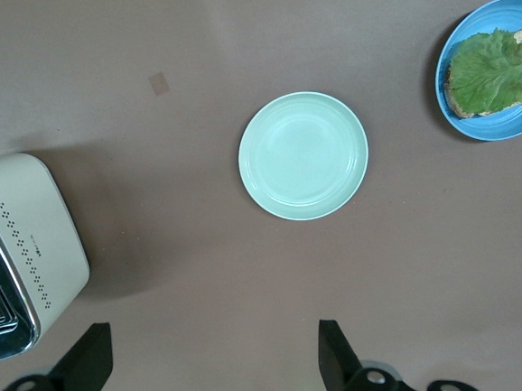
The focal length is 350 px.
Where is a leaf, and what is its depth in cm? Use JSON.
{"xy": [486, 79], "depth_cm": 49.6}
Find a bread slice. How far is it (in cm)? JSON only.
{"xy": [454, 105], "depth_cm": 51.9}
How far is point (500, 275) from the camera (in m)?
0.613
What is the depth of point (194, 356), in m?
0.661
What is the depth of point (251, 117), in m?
0.543
